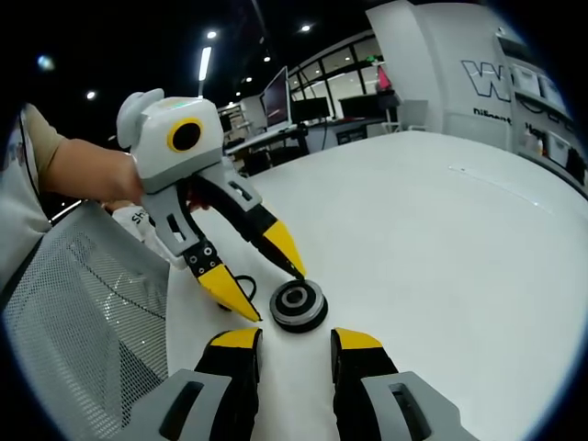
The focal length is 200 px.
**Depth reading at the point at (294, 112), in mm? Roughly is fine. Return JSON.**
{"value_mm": 591}

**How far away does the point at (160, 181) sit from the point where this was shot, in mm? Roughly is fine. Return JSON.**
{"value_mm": 118}

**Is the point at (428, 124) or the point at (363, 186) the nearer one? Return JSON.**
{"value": "point at (363, 186)"}

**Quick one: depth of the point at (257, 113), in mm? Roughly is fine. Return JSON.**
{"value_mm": 4232}

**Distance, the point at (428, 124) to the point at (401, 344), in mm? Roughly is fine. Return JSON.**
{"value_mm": 2292}

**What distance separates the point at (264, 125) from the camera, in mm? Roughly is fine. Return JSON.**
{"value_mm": 4265}

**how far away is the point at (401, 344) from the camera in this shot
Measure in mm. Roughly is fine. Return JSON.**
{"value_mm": 105}

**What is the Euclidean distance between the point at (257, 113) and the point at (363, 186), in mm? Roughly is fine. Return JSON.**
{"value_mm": 5029}

